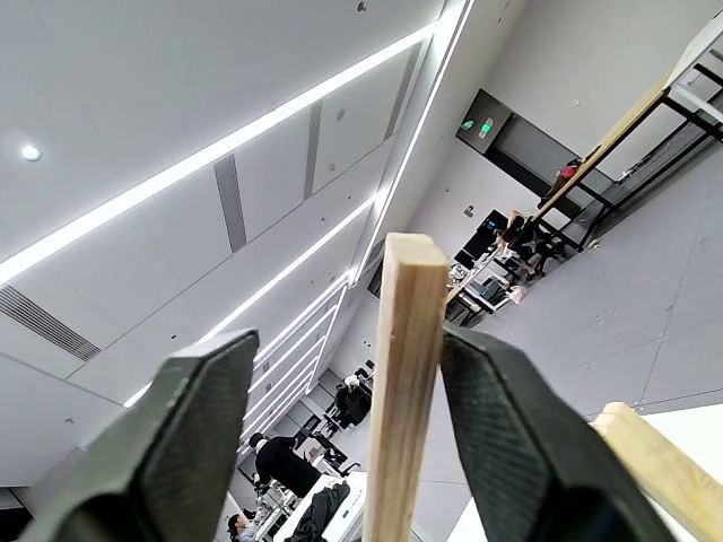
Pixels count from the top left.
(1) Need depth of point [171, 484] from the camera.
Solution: 6.0 centimeters.
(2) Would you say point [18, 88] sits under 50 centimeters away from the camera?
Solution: No
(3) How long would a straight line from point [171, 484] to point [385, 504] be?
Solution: Straight line: 7.7 centimeters.
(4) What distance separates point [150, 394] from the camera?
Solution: 6.6 centimeters, roughly.
